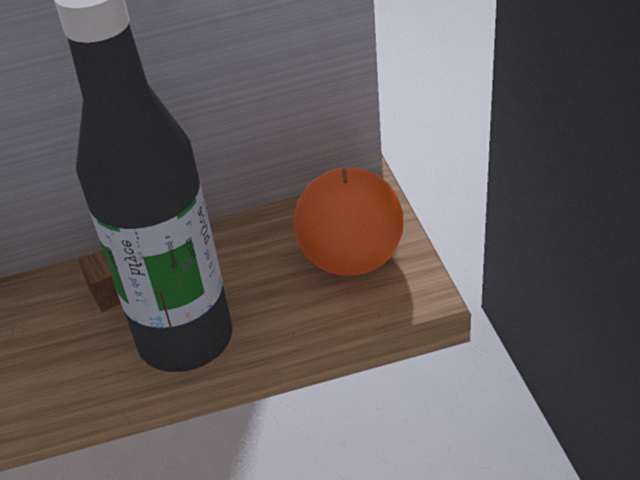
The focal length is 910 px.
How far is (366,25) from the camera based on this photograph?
0.579 metres

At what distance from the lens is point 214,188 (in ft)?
2.044

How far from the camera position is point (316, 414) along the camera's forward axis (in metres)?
1.431

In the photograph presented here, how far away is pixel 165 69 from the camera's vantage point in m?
0.554

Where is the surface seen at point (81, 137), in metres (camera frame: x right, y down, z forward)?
(-0.117, -0.050, 0.448)

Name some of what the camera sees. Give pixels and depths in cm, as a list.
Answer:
- bottle [144, 196]: 45.0 cm

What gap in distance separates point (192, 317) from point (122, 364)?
6.6 cm

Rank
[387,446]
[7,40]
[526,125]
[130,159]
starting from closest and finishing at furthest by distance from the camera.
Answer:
[130,159], [7,40], [526,125], [387,446]

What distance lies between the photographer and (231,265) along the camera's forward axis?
23.77 inches

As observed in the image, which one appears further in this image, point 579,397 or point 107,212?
point 579,397

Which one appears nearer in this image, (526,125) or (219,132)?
(219,132)

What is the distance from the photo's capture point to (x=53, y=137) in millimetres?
559

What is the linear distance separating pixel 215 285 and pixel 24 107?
15.7cm

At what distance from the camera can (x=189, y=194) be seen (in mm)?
470

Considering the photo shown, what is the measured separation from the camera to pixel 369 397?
1.446m

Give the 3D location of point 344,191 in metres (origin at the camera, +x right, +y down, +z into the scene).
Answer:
(0.015, -0.029, 0.550)

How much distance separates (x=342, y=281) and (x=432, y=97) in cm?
151.2

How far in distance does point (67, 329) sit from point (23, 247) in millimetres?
70
